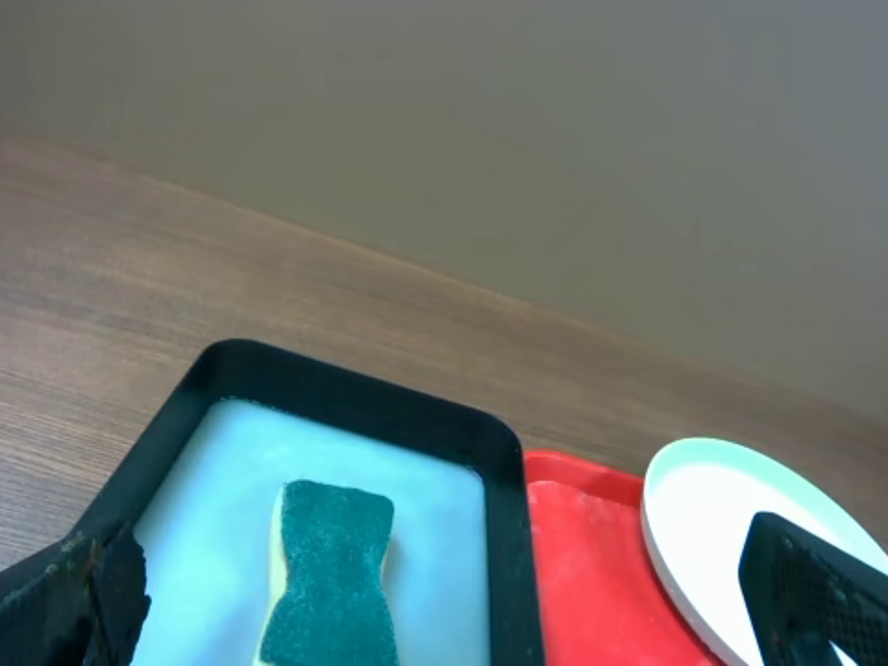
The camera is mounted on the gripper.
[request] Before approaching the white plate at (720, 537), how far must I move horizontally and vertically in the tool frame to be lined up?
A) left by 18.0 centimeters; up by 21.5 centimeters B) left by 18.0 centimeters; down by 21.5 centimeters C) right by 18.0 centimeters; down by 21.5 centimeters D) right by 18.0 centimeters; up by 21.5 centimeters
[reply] C) right by 18.0 centimeters; down by 21.5 centimeters
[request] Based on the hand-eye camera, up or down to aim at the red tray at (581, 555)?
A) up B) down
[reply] B) down
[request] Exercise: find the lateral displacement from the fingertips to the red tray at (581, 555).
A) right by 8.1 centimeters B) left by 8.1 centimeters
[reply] A) right by 8.1 centimeters
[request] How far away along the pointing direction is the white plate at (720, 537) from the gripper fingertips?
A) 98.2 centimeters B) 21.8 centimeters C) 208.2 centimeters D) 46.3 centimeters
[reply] B) 21.8 centimeters
